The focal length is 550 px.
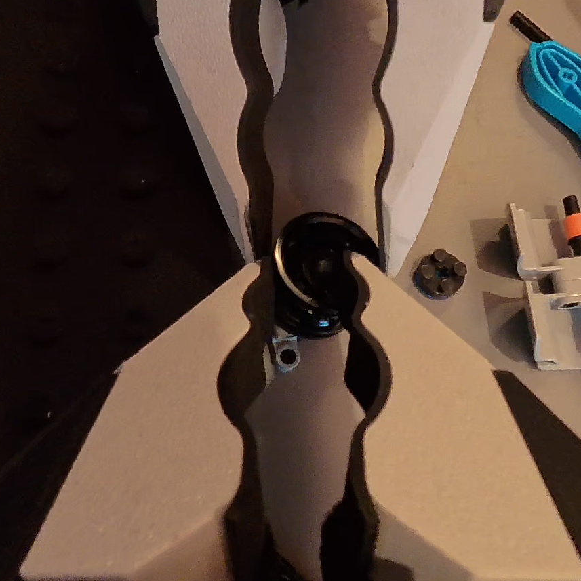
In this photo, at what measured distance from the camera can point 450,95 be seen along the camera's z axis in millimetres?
124

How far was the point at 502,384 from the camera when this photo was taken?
9.0 cm

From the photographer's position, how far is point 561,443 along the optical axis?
0.079 m

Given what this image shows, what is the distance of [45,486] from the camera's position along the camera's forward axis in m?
0.073

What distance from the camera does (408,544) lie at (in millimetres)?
66

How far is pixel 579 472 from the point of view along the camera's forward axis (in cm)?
7.4

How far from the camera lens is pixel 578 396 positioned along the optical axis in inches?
6.93

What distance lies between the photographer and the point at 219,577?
0.071 meters

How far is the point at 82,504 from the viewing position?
0.070 metres
